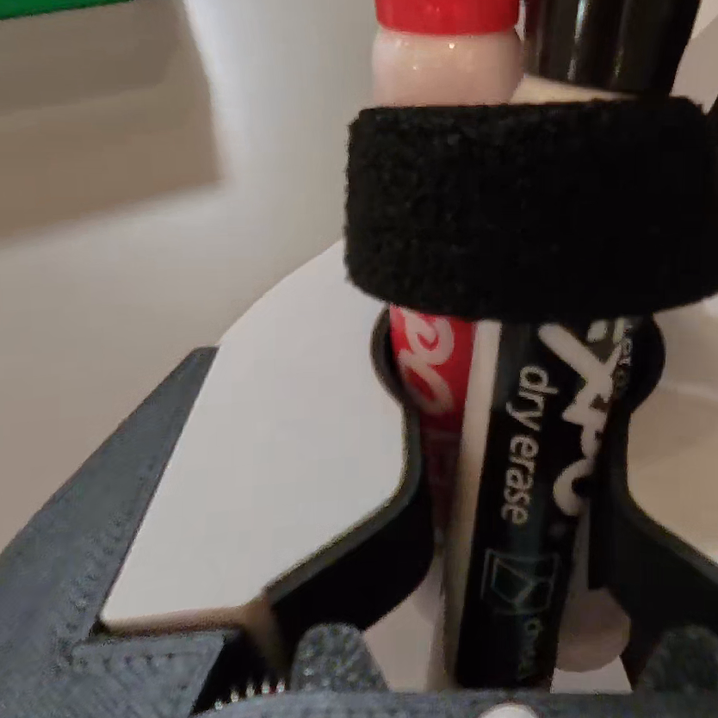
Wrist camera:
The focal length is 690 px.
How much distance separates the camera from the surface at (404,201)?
Roughly 63 mm.

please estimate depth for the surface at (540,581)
Close to 84 mm.

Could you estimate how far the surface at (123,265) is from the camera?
Close to 317 mm.

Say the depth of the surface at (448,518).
Maybe 92 mm.

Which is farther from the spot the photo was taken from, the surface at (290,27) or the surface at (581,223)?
The surface at (290,27) sits farther back.

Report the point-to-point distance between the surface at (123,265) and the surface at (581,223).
About 284 mm, straight-line.

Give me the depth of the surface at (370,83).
Depth: 353 mm.

